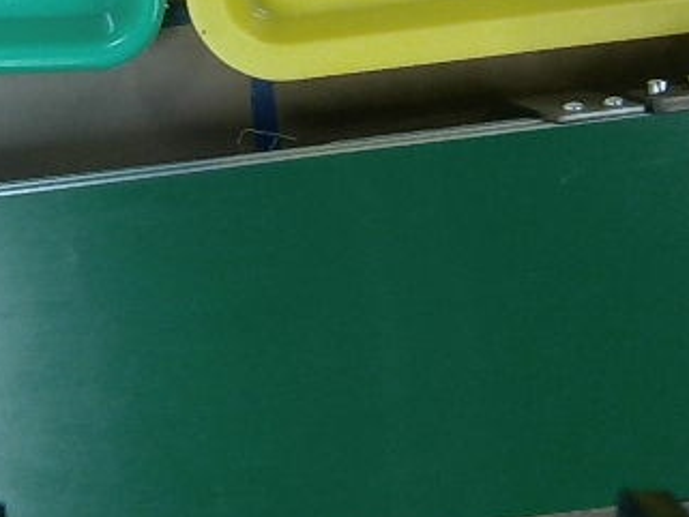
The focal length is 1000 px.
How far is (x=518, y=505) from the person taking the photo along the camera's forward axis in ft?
1.326

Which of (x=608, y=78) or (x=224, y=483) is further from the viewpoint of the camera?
(x=608, y=78)

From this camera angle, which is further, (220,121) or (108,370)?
(220,121)

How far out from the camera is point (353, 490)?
396 mm

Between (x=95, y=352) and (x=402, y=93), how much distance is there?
6.53 inches

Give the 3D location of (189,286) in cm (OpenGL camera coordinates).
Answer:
(-5.7, -1.0, -36.7)

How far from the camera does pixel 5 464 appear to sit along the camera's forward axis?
0.379 meters

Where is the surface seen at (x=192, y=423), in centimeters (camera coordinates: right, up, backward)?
(-5.8, -6.3, -38.2)

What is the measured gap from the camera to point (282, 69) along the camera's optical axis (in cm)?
38.4

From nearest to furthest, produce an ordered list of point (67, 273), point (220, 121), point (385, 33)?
point (67, 273), point (385, 33), point (220, 121)

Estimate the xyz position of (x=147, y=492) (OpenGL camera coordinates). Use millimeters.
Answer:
(-76, -90, -388)

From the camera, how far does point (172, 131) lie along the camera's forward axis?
0.416 meters

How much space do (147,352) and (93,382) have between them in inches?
0.93

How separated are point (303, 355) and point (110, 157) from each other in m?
0.121

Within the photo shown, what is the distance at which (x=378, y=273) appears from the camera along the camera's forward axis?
373mm

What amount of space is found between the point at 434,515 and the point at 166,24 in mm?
222

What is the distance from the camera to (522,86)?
16.83 inches

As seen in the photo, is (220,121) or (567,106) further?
(220,121)

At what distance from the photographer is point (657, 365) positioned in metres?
0.394

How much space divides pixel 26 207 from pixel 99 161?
6.9 centimetres

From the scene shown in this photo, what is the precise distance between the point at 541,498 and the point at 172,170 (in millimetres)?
190

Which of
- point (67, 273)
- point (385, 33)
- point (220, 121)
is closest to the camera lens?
point (67, 273)

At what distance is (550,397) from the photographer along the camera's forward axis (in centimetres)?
39.4
